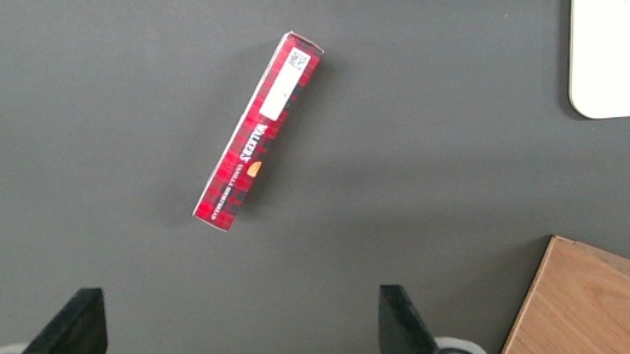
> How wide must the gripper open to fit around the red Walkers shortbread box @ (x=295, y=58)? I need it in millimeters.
40
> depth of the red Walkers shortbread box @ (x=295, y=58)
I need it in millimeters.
460
